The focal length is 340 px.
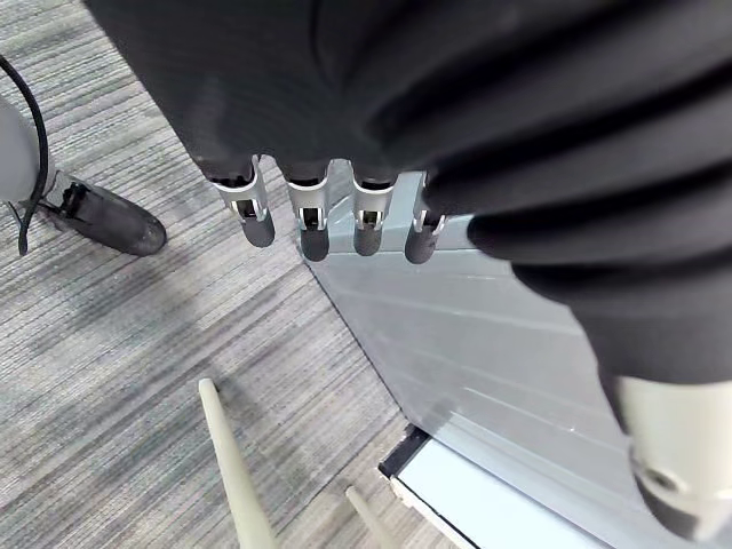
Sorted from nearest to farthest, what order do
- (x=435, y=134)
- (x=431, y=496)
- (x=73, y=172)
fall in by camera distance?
(x=435, y=134)
(x=73, y=172)
(x=431, y=496)

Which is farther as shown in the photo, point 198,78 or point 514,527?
point 514,527

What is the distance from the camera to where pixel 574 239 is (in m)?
0.060

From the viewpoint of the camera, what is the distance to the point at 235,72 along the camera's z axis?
0.208 ft

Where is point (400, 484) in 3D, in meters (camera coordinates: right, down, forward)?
(0.054, 0.400, 0.703)

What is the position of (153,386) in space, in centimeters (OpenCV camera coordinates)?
(-34.1, 15.3, 53.8)

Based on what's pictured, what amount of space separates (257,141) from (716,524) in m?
0.149

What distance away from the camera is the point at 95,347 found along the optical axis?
509 millimetres

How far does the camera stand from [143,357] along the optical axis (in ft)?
1.743

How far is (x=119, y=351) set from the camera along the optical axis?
519 millimetres

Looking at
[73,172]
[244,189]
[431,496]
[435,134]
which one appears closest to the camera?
[435,134]

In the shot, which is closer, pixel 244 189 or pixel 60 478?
pixel 244 189

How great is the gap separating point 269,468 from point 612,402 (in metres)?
0.657

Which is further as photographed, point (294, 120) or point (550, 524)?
point (550, 524)

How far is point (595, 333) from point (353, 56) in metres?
0.069

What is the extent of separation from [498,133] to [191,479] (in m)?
0.687

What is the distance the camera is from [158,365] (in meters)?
0.539

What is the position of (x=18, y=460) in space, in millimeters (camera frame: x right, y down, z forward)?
(-498, 243, 478)

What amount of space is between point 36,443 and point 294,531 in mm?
437

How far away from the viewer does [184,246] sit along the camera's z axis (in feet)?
1.792

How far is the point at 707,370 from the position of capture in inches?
2.41

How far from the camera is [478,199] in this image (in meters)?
0.067
